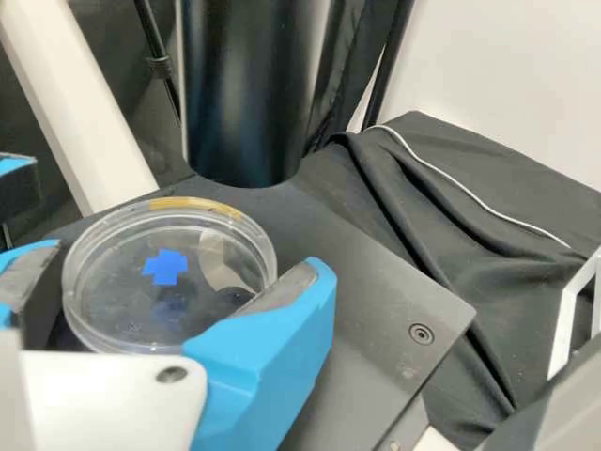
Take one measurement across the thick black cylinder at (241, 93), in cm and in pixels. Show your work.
Actual size ≈ 4.3 cm
Edges: (182, 93), (313, 93)
Size in the image = 313 - 182 = 131 px
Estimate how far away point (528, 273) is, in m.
0.533
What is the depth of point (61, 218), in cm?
91.6
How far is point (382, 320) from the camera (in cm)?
21.4
